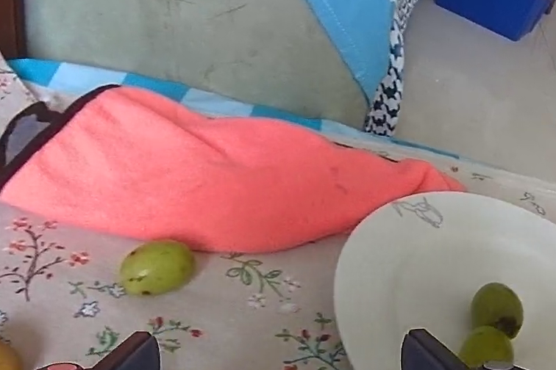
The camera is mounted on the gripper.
Operator: If the pink fleece towel at 133,164 and the round green fruit at 157,266 were each laid flat in a case, which would need the shorter case, the pink fleece towel at 133,164 or the round green fruit at 157,266?
Robot: The round green fruit
Operator: If you had to point to where the large white ceramic plate at 411,266 is, would you point left or right of centre?
Robot: Right
